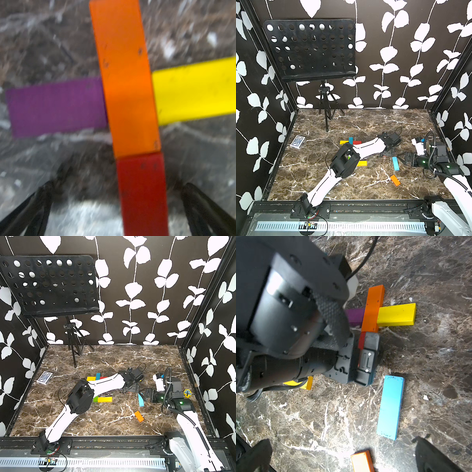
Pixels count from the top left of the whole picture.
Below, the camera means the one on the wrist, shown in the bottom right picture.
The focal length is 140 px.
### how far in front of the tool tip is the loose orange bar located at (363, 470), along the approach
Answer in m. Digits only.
0.066

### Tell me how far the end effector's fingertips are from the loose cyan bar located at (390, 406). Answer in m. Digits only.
0.143

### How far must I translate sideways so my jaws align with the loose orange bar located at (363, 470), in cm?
right 3.4

